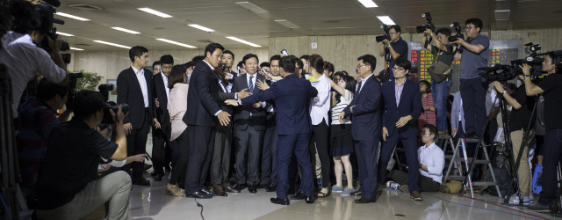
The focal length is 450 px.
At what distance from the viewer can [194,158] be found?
472 cm

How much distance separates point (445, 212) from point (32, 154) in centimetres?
368

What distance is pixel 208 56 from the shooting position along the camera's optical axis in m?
4.79

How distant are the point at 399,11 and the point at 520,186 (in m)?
4.98

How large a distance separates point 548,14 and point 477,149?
5.47 meters

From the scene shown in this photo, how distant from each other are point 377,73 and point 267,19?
356 centimetres

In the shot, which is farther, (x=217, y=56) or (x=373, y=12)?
(x=373, y=12)

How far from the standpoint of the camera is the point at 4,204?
2.11 metres

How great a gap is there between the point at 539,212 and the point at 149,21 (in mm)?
9018

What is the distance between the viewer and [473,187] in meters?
6.16

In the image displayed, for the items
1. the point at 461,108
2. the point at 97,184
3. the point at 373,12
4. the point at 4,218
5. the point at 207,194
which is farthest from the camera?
the point at 373,12

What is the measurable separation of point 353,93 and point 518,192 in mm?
2158

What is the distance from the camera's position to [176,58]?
668 inches

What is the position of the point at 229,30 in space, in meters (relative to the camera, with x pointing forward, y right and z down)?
(12.05, -1.38, -2.13)

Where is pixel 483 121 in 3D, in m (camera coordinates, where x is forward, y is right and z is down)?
(5.52, 2.48, 0.13)

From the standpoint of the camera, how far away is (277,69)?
5465mm

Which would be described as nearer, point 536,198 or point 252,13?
point 536,198

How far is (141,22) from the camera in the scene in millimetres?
10906

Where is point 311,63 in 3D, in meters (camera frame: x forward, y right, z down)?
(5.05, 0.34, -0.52)

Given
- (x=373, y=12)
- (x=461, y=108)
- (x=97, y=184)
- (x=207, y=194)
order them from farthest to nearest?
(x=373, y=12) → (x=461, y=108) → (x=207, y=194) → (x=97, y=184)

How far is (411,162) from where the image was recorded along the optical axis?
16.7ft

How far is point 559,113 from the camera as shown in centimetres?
440

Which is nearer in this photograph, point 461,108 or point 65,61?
point 65,61
